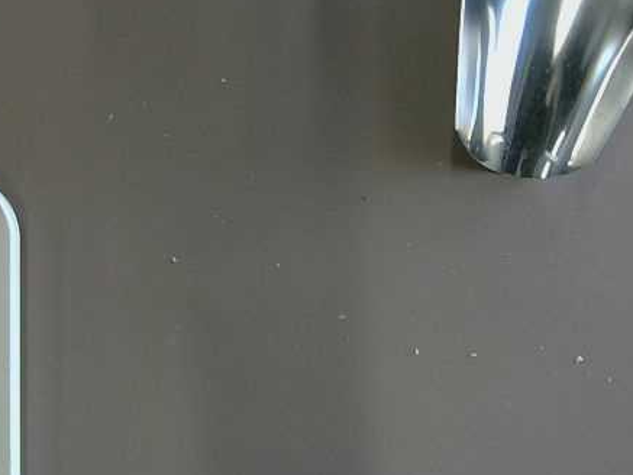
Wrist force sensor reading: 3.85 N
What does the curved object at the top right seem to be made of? Shiny metal
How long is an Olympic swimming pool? An Olympic swimming pool is 50 metres long.
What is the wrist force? 3.85 N
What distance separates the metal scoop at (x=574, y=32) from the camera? 30.8 cm
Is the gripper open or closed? I can't tell, because no gripper jaws are clearly visible.
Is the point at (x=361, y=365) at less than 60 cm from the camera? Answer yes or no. Yes
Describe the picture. A dark grey-brown surface is scattered with small pale crumbs, with a curved, shiny metal scoop-like object at the top right and a pale-rimmed object at the left edge.
